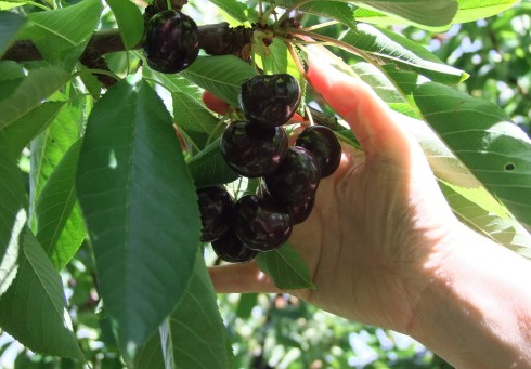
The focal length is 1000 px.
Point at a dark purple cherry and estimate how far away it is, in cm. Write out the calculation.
Position in the image: (253, 148)
Opposite edges: (220, 144), (286, 152)
Span in the image = sqrt((286 - 220)**2 + (152 - 144)**2) = 66 px
True span ~ 2.6 cm
Distance from the camera = focal length * true span / span in the image = 1000 * 2.6 / 66 = 39.4 cm
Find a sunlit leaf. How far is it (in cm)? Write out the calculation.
Position in the image: (137, 211)
Opposite edges: (124, 81), (145, 341)
Span in the image = sqrt((145 - 124)**2 + (341 - 81)**2) = 261 px
True span ~ 8.5 cm
Distance from the camera = focal length * true span / span in the image = 1000 * 8.5 / 261 = 32.6 cm
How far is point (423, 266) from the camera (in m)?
0.488
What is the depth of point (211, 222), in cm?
41.4
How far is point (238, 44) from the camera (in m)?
0.430
